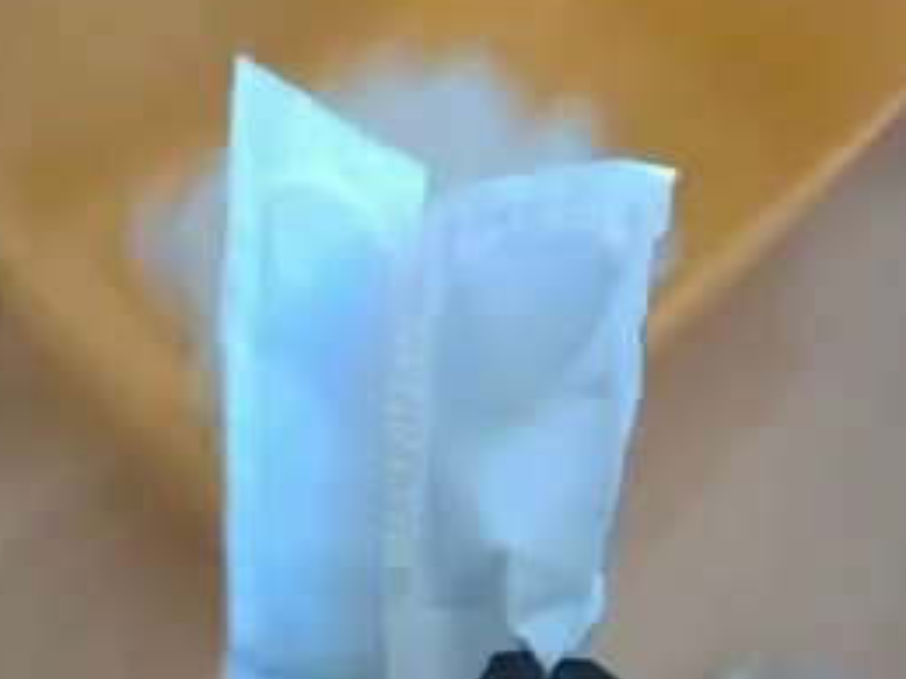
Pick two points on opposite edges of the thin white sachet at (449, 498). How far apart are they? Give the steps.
Physical size ~ 3.8 cm
Endpoints: (230, 485), (614, 508)
Size in pixels = sqrt((614 - 230)**2 + (508 - 485)**2) = 385 px
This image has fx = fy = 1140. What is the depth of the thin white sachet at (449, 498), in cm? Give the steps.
Depth = focal length * physical size / size in pixels = 1140 * 3.8 / 385 = 11.3 cm
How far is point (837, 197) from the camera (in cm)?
30.0
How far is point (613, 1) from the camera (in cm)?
29.7
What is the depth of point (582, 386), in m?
0.111
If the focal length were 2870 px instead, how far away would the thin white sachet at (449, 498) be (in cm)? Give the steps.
Depth = focal length * physical size / size in pixels = 2870 * 3.8 / 385 = 28.3 cm
